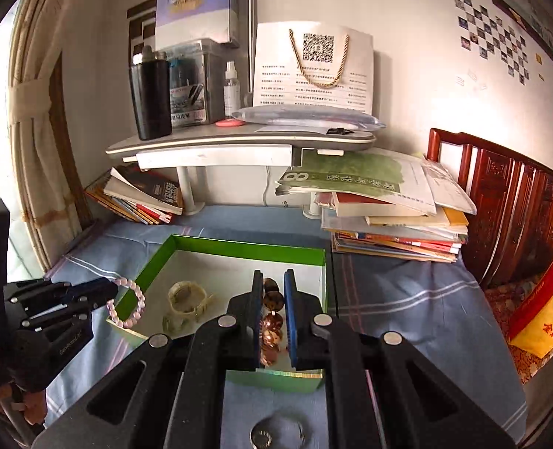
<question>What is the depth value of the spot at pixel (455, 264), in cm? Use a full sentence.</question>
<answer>The depth of the spot at pixel (455, 264) is 38.4 cm.</answer>
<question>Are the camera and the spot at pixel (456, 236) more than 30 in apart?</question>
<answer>No</answer>
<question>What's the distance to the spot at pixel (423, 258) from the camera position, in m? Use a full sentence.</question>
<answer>The z-distance from the camera to the spot at pixel (423, 258) is 0.394 m.</answer>
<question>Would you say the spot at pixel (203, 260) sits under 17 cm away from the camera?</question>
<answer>No</answer>
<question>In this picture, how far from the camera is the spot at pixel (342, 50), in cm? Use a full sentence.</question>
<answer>Relative to the camera, the spot at pixel (342, 50) sits at a depth of 32.0 cm.</answer>
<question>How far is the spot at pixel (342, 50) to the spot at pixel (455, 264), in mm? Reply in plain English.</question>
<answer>Straight-line distance, the spot at pixel (342, 50) to the spot at pixel (455, 264): 503 mm.</answer>
